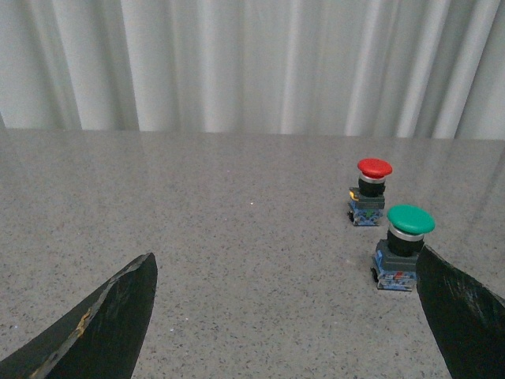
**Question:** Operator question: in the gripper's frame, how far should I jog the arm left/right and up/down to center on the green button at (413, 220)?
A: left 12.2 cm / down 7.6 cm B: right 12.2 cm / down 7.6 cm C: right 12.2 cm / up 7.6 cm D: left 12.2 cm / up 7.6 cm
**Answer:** B

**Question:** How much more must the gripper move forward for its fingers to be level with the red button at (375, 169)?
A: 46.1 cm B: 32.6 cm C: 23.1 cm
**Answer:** C

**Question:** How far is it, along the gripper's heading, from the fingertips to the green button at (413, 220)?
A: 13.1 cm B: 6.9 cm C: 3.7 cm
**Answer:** A

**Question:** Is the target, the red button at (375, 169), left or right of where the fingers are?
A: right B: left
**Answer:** A

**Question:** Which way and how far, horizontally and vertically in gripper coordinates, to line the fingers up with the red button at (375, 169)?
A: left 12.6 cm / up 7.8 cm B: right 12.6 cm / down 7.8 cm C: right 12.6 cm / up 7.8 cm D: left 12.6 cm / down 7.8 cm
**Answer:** B

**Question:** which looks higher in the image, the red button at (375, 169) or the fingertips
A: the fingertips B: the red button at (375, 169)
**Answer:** B

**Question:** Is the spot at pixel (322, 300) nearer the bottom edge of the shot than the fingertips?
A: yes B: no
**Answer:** A

